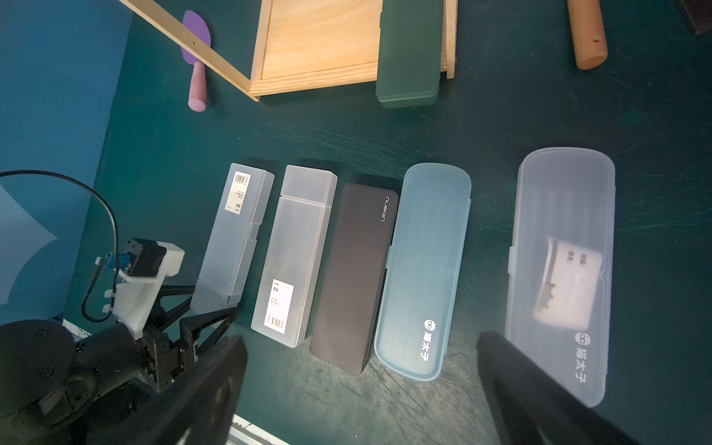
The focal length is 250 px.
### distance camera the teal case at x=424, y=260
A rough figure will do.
That's 0.28 metres.

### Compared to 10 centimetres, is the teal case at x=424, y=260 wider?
No.

